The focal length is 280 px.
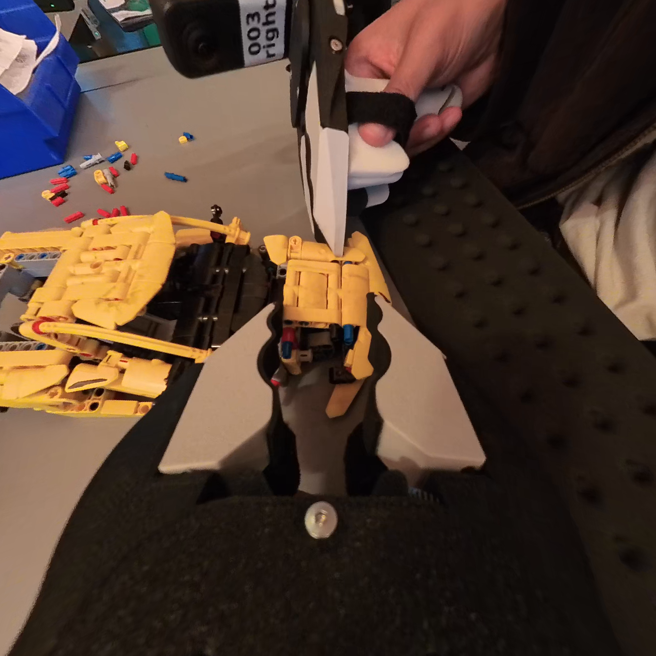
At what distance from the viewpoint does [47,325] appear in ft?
0.40

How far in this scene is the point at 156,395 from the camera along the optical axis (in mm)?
134

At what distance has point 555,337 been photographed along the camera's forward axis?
0.15 m

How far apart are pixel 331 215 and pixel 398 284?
0.217 ft

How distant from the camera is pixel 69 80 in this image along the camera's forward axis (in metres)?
0.33

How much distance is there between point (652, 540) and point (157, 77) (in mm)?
633

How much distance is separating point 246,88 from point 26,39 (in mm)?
270

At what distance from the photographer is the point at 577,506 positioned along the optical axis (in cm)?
11.4

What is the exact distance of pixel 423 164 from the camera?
221 millimetres

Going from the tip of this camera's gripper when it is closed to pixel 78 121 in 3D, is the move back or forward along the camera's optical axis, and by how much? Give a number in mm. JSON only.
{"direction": "forward", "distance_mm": 194}

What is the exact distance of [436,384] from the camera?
0.276 ft

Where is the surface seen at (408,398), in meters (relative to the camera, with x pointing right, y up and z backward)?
(0.023, -0.020, -0.079)

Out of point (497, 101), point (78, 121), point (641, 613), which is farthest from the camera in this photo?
point (78, 121)

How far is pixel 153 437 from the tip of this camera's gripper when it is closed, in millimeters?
104

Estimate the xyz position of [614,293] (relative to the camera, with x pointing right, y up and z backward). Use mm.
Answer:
(184, 22, -177)

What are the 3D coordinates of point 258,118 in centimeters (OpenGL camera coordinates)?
(-8.0, 23.9, -31.4)

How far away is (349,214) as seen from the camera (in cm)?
19.3

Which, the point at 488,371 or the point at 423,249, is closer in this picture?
the point at 488,371

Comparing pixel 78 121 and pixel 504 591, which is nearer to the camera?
pixel 504 591

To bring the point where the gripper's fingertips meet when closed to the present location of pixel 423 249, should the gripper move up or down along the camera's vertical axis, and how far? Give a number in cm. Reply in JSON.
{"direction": "up", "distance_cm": 3.8}

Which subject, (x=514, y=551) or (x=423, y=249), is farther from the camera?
(x=423, y=249)

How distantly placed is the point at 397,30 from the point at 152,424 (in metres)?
0.23

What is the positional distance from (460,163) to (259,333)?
0.22 meters

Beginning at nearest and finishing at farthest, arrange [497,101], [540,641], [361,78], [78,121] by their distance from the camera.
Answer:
1. [540,641]
2. [361,78]
3. [497,101]
4. [78,121]

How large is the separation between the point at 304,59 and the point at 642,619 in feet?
0.95

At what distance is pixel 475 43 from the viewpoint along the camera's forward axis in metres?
0.16

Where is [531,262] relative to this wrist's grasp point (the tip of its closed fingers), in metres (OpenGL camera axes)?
(0.125, 0.026, -0.017)
